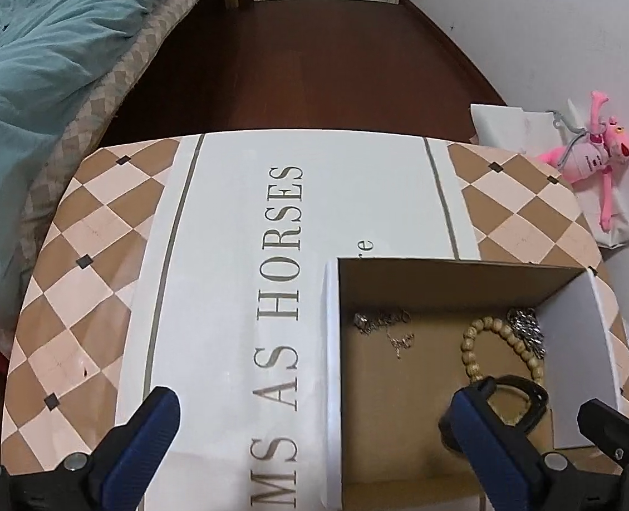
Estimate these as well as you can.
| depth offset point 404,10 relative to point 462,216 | 58 inches |
